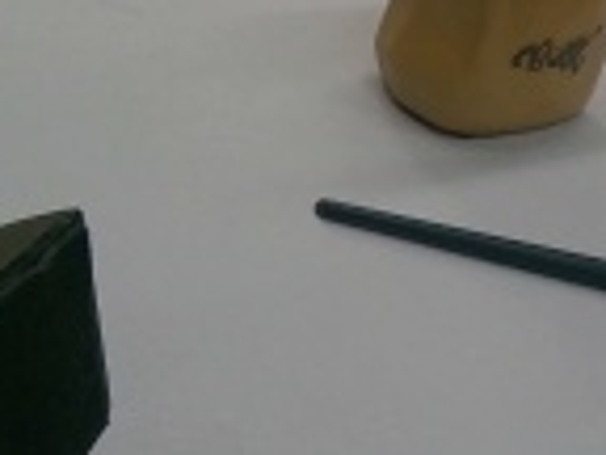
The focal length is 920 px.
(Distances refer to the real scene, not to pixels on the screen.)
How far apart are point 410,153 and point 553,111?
0.184ft

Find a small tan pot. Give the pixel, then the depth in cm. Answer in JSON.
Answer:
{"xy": [507, 10], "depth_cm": 28.9}

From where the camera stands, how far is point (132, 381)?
0.715 feet

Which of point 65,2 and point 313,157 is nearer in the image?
point 313,157

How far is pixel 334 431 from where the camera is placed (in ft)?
0.681

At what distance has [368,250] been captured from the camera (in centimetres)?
26.2

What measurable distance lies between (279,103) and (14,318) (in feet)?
0.827

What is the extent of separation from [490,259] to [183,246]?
0.283ft

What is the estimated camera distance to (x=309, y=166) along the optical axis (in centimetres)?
29.7

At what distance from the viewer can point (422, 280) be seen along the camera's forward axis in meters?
0.253

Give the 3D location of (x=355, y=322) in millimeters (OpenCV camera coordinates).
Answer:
(14, 24, 237)

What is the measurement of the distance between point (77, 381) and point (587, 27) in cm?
25.7

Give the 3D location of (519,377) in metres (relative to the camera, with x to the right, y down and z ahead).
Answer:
(0.055, 0.038, 0.224)

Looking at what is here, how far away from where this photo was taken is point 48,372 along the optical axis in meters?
0.086

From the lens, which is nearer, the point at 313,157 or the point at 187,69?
the point at 313,157

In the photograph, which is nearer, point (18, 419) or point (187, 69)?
point (18, 419)

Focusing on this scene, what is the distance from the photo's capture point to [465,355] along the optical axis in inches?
9.04

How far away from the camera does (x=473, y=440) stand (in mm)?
207
